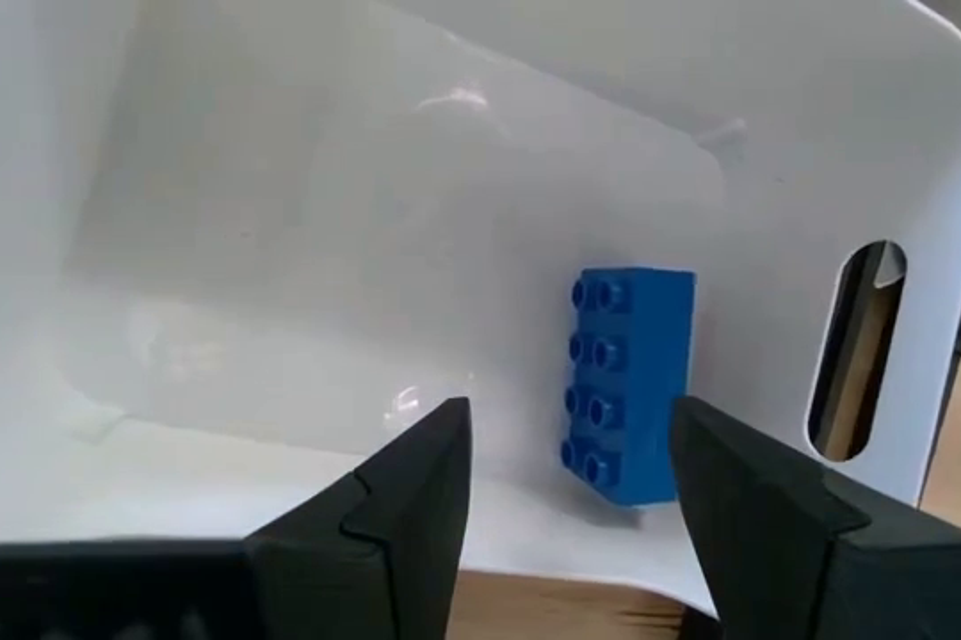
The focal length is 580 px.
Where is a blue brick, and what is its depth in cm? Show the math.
Pixel: (629, 383)
Edge pixels: (618, 505), (635, 267)
Span in pixels = √((635 − 618)² + (505 − 267)²) = 239 px
True span ≈ 6.8 cm
Depth = focal length × true span / span in pixels = 580 × 6.8 / 239 = 16.5 cm
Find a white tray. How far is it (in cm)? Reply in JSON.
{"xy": [298, 249], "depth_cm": 16.1}
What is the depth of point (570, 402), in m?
0.186
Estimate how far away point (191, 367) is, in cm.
15.3
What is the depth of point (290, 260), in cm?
16.0
